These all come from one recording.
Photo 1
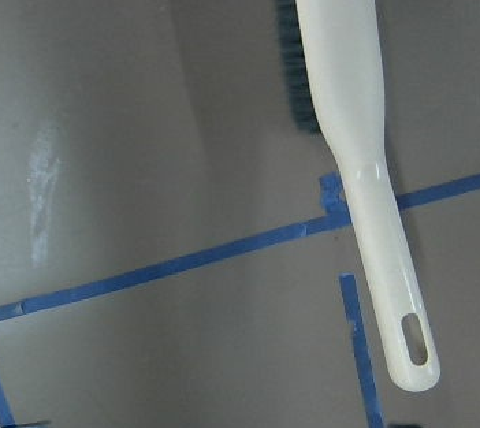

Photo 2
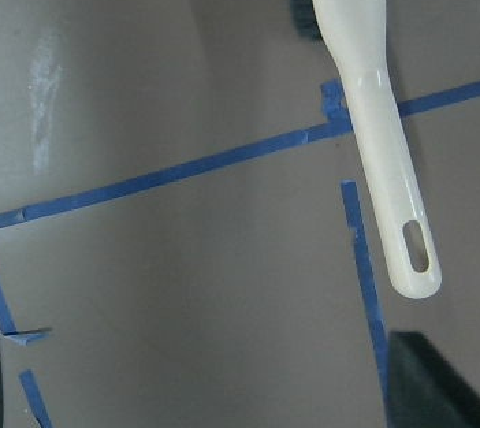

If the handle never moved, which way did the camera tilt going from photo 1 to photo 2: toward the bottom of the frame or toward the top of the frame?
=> toward the bottom of the frame
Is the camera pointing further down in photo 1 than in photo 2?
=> no
